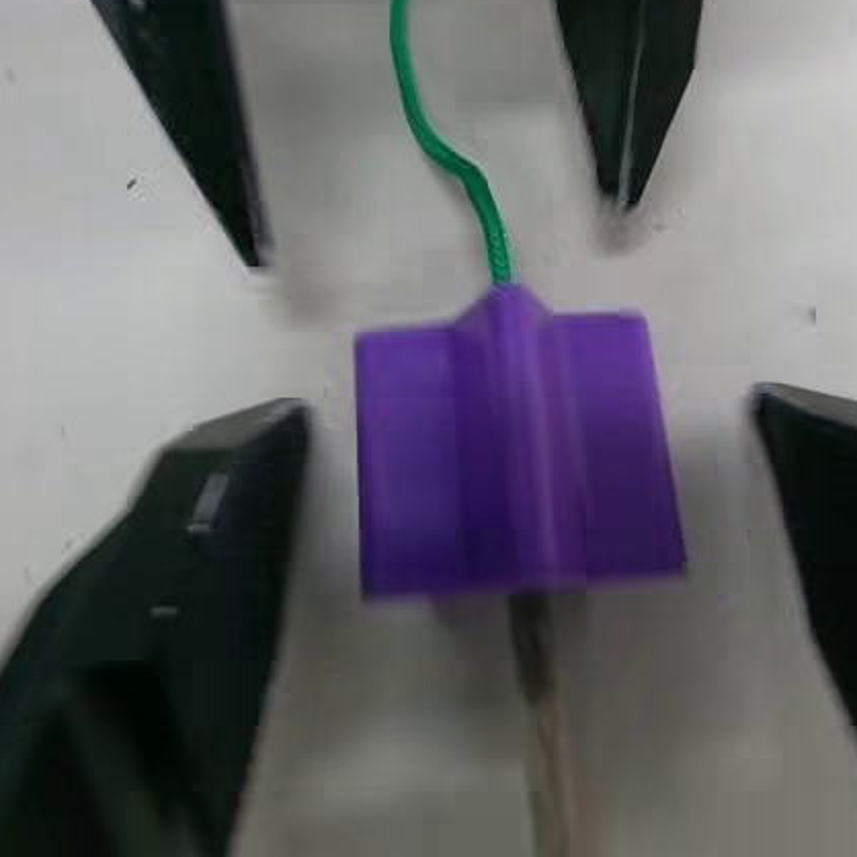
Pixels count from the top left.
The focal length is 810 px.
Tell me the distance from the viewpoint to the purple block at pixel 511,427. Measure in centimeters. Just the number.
8
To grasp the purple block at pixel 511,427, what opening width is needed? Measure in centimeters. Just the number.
4
